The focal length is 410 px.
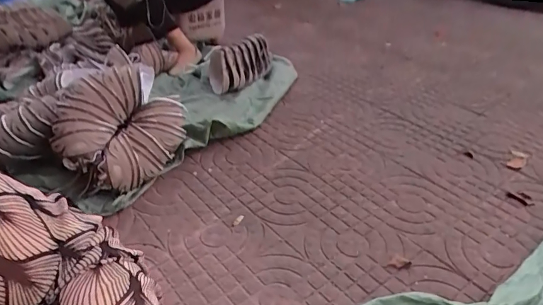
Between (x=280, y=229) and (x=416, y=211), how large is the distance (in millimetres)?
380

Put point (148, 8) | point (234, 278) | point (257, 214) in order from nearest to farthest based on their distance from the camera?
point (234, 278) < point (257, 214) < point (148, 8)

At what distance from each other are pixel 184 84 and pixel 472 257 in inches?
51.76

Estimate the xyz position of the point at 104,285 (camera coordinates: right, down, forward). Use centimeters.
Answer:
(-9.8, 7.8, 23.9)

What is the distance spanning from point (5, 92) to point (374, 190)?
4.707ft

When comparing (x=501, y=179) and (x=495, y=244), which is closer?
(x=495, y=244)

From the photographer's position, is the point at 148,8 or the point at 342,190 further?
the point at 148,8

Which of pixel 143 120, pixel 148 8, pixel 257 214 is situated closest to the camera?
pixel 257 214

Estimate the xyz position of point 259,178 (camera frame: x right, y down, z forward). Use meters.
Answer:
(-0.036, 0.079, 1.268)

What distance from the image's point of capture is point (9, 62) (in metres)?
1.744

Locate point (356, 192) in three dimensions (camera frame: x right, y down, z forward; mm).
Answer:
(252, 119, 1214)

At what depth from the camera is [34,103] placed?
1.295m

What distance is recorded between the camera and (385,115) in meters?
1.549

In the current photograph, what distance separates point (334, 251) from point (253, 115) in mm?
700

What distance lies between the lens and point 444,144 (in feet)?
4.546

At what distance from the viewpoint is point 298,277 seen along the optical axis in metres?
0.962

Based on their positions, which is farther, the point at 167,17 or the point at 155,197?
the point at 167,17

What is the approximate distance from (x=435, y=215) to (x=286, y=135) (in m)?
0.589

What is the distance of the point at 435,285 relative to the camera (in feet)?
3.086

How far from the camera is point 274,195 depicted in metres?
1.203

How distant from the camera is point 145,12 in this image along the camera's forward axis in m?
1.978

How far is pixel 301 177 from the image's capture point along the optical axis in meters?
1.284

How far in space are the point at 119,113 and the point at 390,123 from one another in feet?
3.114
